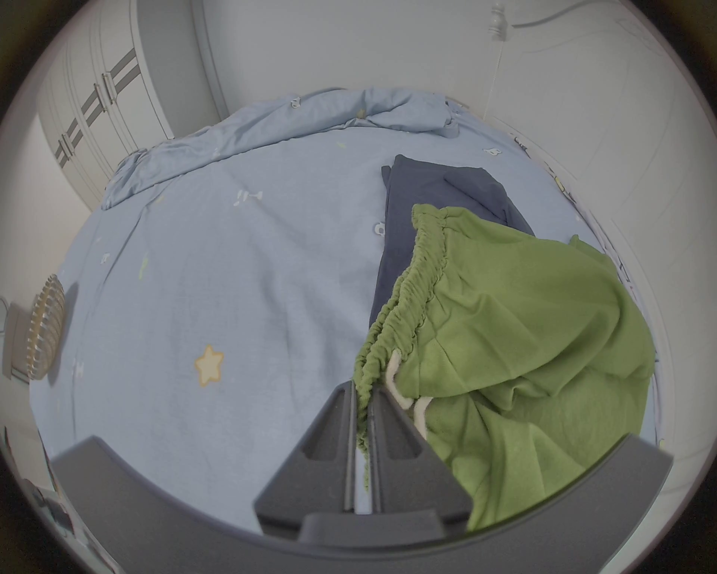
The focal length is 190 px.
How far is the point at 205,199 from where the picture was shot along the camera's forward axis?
26.7 centimetres

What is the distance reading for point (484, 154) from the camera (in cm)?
34.8

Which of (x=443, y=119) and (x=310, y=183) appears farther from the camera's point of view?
(x=443, y=119)

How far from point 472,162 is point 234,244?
0.447m

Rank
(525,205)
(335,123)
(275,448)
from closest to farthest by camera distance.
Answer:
(275,448) < (525,205) < (335,123)

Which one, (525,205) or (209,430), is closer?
(209,430)

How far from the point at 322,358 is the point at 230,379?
3.22 inches

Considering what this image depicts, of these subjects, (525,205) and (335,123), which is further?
(335,123)

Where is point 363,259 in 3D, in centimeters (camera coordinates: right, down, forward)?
(0.6, -2.7, 19.1)

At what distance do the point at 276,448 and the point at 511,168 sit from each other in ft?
1.946

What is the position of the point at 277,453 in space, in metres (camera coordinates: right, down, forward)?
(-0.058, 0.121, 0.108)

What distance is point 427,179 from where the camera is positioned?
257 millimetres

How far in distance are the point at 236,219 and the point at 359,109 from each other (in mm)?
436

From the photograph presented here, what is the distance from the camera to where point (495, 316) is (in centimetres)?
12.9

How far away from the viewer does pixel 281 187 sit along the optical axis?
26.4 cm

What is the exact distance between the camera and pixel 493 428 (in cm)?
9.9

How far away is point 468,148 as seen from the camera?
360 mm

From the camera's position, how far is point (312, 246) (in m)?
0.200

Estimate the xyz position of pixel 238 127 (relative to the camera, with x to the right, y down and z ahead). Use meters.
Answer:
(-0.302, -0.402, 0.353)

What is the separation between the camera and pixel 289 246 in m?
0.202

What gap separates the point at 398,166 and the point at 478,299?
0.244m

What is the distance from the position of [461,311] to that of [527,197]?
1.042 feet

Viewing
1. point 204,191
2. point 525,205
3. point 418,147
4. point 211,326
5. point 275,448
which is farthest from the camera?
point 418,147
